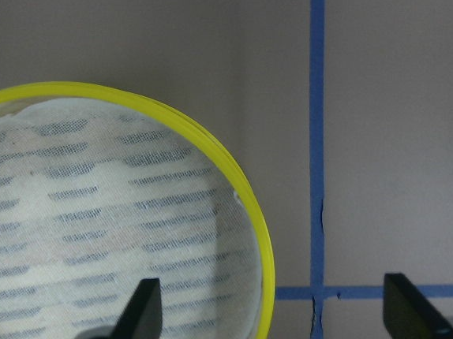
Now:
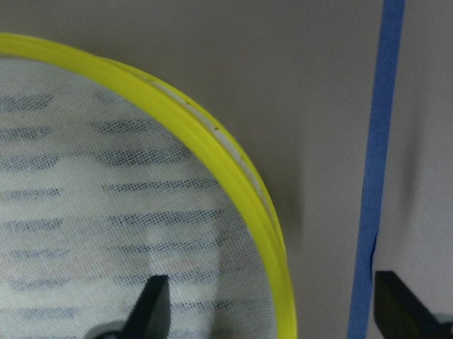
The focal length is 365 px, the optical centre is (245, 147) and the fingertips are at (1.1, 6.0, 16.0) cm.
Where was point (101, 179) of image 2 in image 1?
[127, 176]
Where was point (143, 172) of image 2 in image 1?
[157, 168]
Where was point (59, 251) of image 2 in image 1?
[100, 232]
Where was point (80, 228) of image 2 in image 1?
[115, 213]
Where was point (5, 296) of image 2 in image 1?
[60, 270]
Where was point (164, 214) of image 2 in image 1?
[174, 196]
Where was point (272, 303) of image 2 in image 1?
[257, 249]
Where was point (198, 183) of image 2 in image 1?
[196, 172]
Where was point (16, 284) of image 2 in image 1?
[69, 260]
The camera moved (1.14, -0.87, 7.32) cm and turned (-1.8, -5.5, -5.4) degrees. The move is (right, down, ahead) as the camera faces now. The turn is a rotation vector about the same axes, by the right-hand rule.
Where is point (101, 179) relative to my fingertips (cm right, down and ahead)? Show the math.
Same point in image 1: (127, 176)
Lens distortion: small
Without the rotation = (127, 176) rotated by (1.8, 5.5, 5.4) degrees = (163, 155)
Parallax in x = 163 - 101 = 62 px
Pixels from centre = 163 - 245 = -82 px
Depth = (focal length * move right - pixels from centre * move ahead) / parallax = (365 * 1.14 - (-82) * 7.32) / 62 = (416.1 - (-600.24)) / 62 = 1016.34 / 62 = 16.4 cm
Right of the camera = (x - centre x) * depth / focal length = (101 - 245) * 16.4 / 365 = -6.5 cm
Down from the camera = (y - centre y) * depth / focal length = (179 - 147) * 16.4 / 365 = 1.4 cm
From the fingertips = (right, down, depth) - fingertips = (-6.5, 1.4, 16.4) - (1.1, 6.0, 16.0) = (-7.6, -4.6, 0.4) cm
Would closing now pinch that exact spot? no
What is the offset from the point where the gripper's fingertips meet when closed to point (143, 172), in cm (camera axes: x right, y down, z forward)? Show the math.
Same point in image 1: (157, 168)
Lens distortion: small
Without the rotation = (157, 168) rotated by (1.8, 5.5, 5.4) degrees = (192, 150)
Parallax in x = 192 - 143 = 49 px
Pixels from centre = 192 - 245 = -53 px
Depth = (focal length * move right - pixels from centre * move ahead) / parallax = (365 * 1.14 - (-53) * 7.32) / 49 = (416.1 - (-387.96)) / 49 = 804.06 / 49 = 16.4 cm
Right of the camera = (x - centre x) * depth / focal length = (143 - 245) * 16.4 / 365 = -4.6 cm
Down from the camera = (y - centre y) * depth / focal length = (172 - 147) * 16.4 / 365 = 1.1 cm
From the fingertips = (right, down, depth) - fingertips = (-4.6, 1.1, 16.4) - (1.1, 6.0, 16.0) = (-5.7, -4.9, 0.4) cm
Would closing now pinch that exact spot? no
